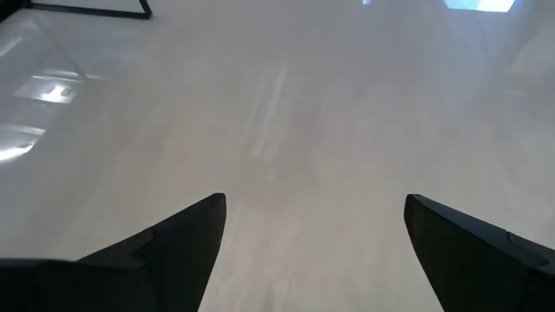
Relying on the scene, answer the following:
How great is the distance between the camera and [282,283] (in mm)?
172

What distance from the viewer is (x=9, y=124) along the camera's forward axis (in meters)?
0.26

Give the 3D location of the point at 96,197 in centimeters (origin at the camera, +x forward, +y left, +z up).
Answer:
(21.4, 14.1, -2.9)

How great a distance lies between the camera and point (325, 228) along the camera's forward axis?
0.19 metres

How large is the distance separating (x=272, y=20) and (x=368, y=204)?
0.24 metres

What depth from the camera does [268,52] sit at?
11.43 inches

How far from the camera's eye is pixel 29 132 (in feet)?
0.84

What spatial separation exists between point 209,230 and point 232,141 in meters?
0.15

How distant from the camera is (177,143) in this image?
23.6cm

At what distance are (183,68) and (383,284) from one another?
0.26m

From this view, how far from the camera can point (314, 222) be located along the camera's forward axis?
191 millimetres

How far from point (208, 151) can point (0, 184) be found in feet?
0.56

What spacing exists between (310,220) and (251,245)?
0.04 meters

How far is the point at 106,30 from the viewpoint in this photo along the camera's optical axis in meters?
0.34

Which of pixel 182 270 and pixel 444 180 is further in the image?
pixel 444 180

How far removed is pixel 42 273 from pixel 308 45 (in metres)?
0.29

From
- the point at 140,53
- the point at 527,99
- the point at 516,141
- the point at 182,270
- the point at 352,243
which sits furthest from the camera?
the point at 140,53

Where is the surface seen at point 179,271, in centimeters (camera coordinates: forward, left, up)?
(7.2, 2.6, -2.9)

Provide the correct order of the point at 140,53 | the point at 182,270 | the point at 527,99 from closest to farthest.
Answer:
the point at 182,270
the point at 527,99
the point at 140,53

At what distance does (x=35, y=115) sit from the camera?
0.27 meters

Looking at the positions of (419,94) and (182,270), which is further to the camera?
(419,94)

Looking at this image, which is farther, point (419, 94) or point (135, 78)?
point (135, 78)

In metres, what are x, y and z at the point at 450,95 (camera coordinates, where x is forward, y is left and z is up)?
(0.241, -0.148, 0.055)
